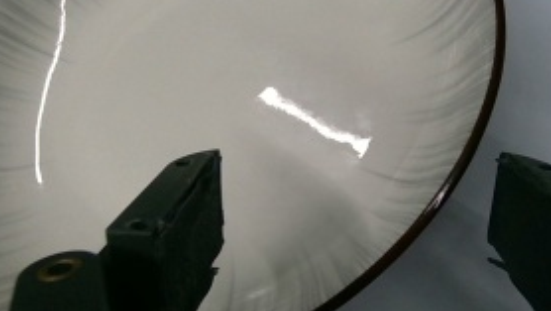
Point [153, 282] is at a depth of 6.7 centimeters.
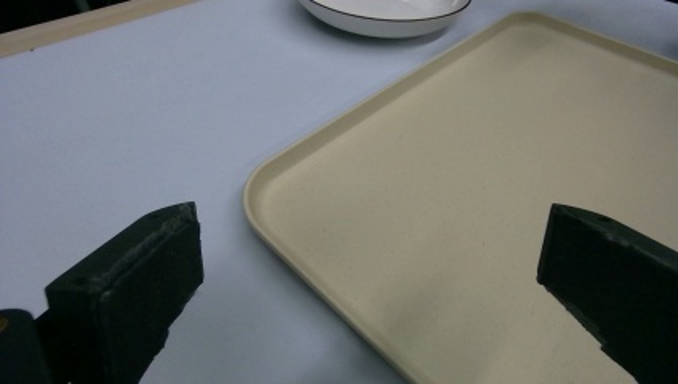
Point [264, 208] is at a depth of 19.9 centimeters.
